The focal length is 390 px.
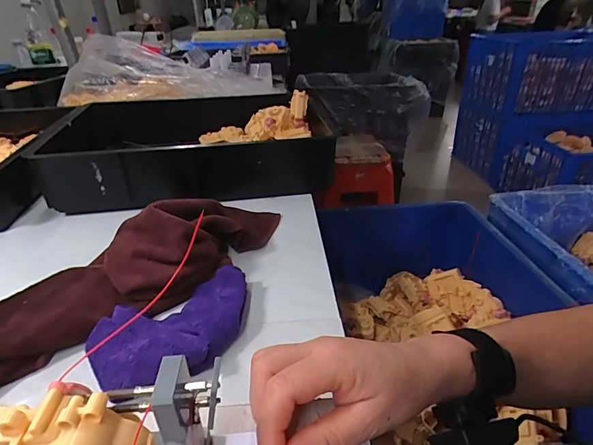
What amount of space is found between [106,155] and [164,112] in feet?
1.224

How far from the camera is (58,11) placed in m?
1.095

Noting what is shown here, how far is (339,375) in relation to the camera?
23.2 cm

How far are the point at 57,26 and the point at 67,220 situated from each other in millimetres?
796

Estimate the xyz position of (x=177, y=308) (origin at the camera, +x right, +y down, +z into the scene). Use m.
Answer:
(-0.134, 0.096, 0.440)

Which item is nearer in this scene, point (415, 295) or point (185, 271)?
point (185, 271)

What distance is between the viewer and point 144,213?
18.02 inches

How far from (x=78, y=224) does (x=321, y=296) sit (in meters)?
0.421

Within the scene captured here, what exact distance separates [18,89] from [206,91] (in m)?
0.719

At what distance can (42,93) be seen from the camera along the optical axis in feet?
4.031

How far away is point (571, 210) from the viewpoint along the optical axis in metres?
0.830

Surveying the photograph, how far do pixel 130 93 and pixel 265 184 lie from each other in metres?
0.478

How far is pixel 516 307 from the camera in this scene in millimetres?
657

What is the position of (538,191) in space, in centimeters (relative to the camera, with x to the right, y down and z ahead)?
(52.7, -6.7, 85.0)

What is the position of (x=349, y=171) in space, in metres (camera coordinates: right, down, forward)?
(0.206, -0.198, 1.524)

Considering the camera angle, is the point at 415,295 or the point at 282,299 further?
the point at 415,295

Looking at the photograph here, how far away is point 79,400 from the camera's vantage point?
175 mm

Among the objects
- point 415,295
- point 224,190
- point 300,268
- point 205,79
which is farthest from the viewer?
point 205,79

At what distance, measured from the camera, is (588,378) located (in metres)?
0.315

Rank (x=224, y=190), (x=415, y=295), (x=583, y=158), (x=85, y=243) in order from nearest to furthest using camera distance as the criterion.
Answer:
(x=85, y=243)
(x=224, y=190)
(x=415, y=295)
(x=583, y=158)

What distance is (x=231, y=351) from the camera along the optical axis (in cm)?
39.3

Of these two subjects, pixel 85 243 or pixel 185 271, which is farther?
pixel 85 243

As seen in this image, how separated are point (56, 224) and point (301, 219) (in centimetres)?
39.0
